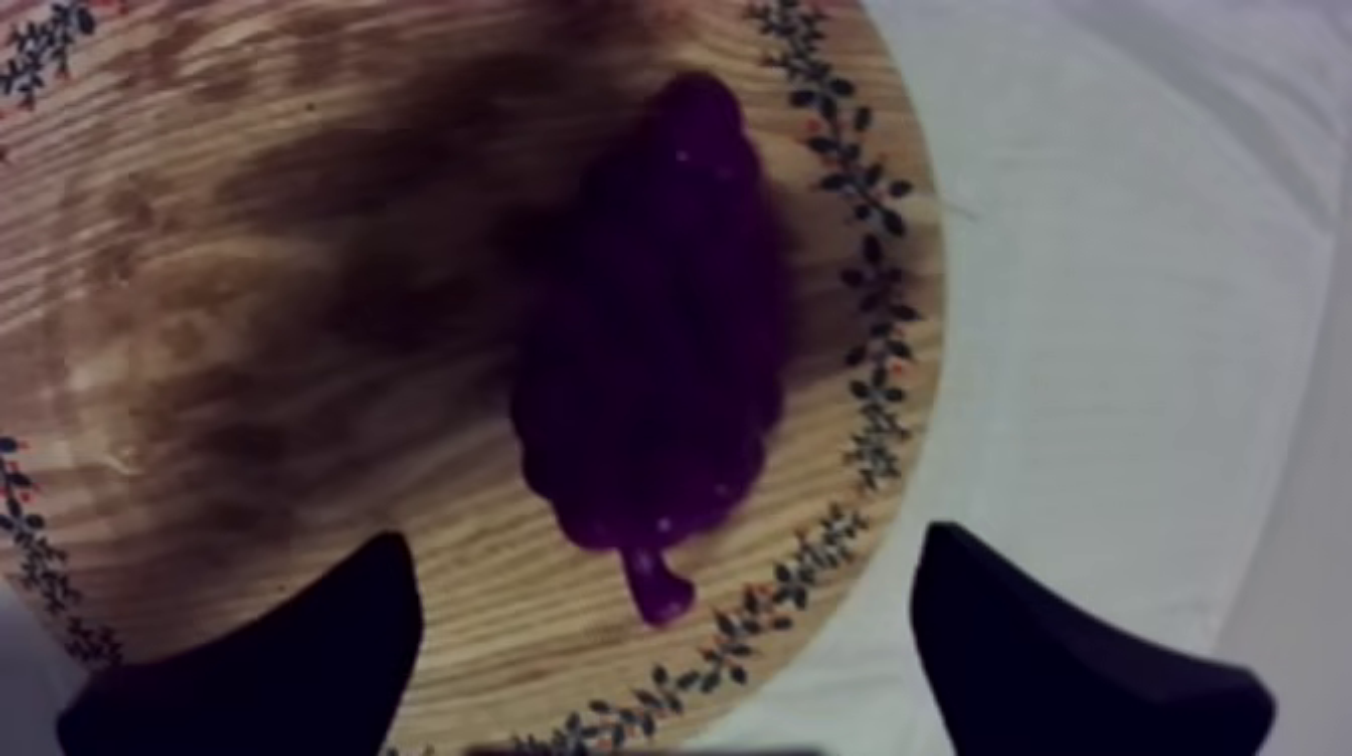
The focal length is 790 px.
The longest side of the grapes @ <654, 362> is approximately 10.6 cm.
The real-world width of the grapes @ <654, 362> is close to 5.8 cm.
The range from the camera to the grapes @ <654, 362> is 16.5 cm.
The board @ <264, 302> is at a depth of 17.7 cm.
